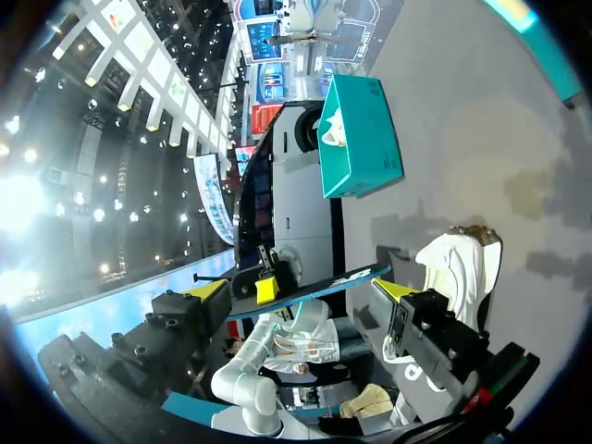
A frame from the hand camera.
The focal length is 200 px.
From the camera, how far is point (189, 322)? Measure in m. 0.061 m
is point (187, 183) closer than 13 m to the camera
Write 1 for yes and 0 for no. 1
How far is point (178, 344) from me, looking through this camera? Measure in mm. 50 mm
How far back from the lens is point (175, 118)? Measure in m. 5.053 m
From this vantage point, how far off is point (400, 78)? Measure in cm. 33.9 cm
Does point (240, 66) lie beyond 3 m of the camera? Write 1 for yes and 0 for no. 1
